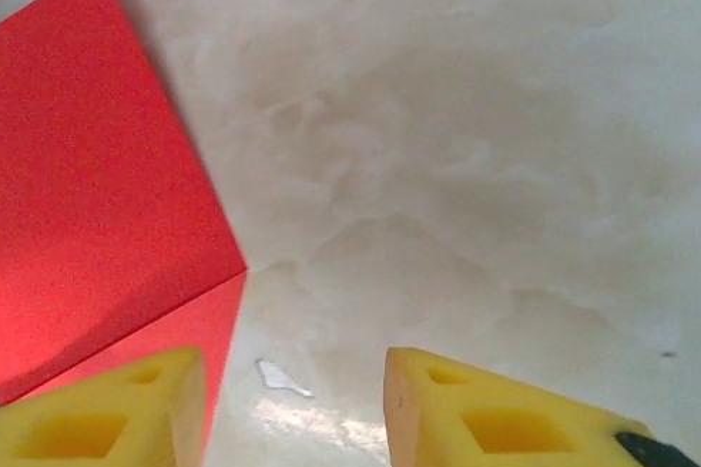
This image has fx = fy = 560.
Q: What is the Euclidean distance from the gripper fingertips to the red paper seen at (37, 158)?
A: 11.2 cm.
